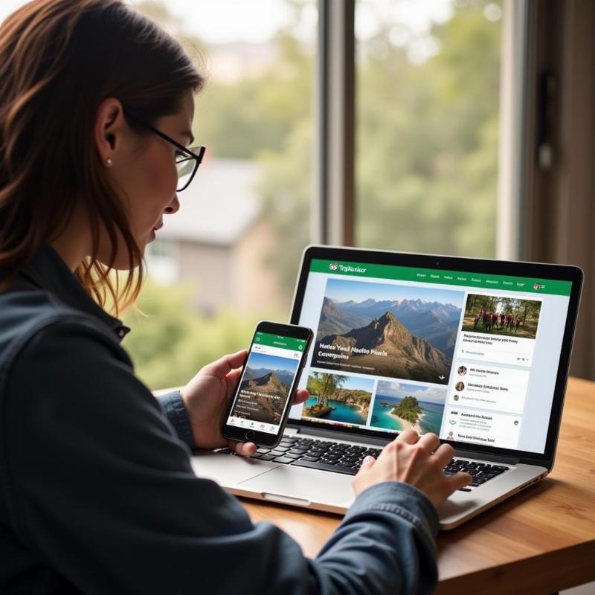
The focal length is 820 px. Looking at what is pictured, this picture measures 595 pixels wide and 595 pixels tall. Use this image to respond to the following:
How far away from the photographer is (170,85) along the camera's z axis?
0.86 meters

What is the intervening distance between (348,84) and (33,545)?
1804 millimetres

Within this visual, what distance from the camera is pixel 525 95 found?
2723 mm

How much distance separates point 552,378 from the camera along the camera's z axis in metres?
1.11

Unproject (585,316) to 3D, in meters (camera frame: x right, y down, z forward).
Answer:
(1.00, 0.07, 2.86)

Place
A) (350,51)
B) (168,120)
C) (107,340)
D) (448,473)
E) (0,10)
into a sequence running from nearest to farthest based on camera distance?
(107,340), (168,120), (448,473), (0,10), (350,51)

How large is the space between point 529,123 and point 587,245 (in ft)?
1.53

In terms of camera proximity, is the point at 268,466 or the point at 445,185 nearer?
the point at 268,466

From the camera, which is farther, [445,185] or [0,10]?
[445,185]

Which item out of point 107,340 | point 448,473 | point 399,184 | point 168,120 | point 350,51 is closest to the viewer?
point 107,340

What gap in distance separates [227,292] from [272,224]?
0.89ft

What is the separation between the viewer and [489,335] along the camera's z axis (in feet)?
3.78

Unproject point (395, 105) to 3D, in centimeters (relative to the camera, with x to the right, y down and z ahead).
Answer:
(30, -60, 256)

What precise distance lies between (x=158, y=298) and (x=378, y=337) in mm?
1467

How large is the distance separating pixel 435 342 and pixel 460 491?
25 centimetres

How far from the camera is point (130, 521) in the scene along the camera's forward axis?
649mm

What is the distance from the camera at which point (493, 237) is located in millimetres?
2895

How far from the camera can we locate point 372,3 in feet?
7.82

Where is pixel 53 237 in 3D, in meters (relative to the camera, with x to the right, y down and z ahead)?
(-0.23, -0.06, 0.77)

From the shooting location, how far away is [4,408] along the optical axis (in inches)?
24.7

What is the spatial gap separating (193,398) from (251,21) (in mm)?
1540

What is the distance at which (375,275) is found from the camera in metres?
1.25

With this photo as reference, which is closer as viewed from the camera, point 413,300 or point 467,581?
point 467,581
